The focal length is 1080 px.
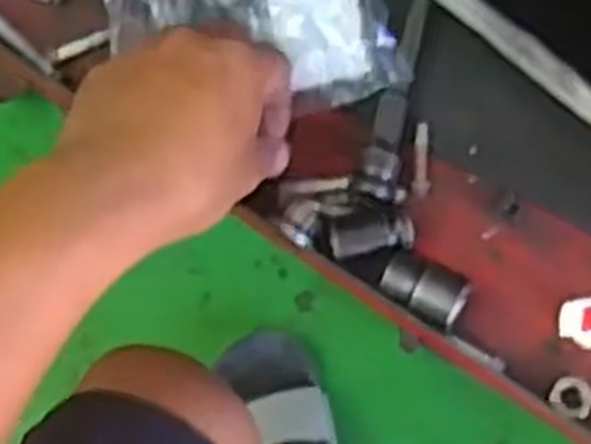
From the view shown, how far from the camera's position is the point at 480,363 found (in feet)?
1.670

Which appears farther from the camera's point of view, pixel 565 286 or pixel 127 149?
pixel 565 286

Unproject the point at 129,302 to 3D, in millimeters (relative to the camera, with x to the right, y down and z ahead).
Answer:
(-156, 75, 1023)

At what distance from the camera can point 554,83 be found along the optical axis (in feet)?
1.665

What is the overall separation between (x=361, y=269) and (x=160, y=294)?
0.549 m

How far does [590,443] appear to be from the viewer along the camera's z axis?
490mm

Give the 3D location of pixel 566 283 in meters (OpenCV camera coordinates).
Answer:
(0.133, 0.030, 0.524)

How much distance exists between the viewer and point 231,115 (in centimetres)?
45.3

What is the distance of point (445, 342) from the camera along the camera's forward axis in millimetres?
510

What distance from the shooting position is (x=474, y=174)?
0.551 meters

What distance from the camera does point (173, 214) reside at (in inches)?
17.28

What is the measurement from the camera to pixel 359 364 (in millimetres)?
1014

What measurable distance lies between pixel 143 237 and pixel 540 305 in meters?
0.205

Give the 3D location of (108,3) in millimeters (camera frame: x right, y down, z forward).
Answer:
(-102, -119, 593)

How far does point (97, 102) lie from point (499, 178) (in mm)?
212

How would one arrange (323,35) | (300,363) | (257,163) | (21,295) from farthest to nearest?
(300,363) > (323,35) > (257,163) > (21,295)

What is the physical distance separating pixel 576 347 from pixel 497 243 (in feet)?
0.209

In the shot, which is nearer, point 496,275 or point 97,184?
point 97,184

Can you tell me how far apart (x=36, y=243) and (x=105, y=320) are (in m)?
0.625

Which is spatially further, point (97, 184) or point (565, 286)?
point (565, 286)

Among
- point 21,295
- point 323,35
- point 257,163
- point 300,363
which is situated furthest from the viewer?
point 300,363

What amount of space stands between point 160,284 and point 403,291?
561 mm

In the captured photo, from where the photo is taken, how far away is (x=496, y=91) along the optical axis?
1.855ft
